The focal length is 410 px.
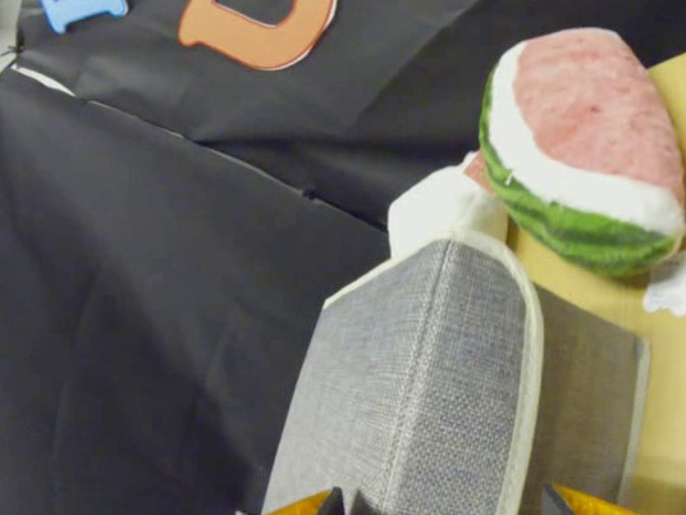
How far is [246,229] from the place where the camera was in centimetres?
98.3

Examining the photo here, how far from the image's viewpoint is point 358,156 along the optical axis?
84.5cm

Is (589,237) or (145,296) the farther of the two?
(145,296)

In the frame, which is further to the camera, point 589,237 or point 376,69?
point 376,69

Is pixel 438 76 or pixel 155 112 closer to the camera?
pixel 438 76

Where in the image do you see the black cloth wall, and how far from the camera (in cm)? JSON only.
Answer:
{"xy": [106, 328], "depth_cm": 89.1}

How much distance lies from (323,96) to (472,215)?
488 mm

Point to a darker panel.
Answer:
[593,393]

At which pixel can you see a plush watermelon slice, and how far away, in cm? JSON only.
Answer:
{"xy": [586, 147], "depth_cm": 22.5}

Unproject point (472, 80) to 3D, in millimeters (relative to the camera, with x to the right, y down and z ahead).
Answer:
(181, -327, 572)

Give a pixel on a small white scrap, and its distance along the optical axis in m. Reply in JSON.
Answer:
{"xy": [668, 285], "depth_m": 0.235}

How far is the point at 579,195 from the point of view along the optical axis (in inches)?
8.82

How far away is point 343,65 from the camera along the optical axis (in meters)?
0.646

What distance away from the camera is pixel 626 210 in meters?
0.202

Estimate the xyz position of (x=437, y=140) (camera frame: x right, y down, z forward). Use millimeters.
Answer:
(161, -252, 723)

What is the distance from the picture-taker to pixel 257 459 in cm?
96.6

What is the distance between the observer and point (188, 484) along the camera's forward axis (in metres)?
0.907

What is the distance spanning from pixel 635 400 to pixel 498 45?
1.810 ft

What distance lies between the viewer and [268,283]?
991mm

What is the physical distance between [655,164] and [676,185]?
2.4 cm

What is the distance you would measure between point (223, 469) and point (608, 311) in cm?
104.8

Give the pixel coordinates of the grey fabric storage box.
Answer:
[420,419]
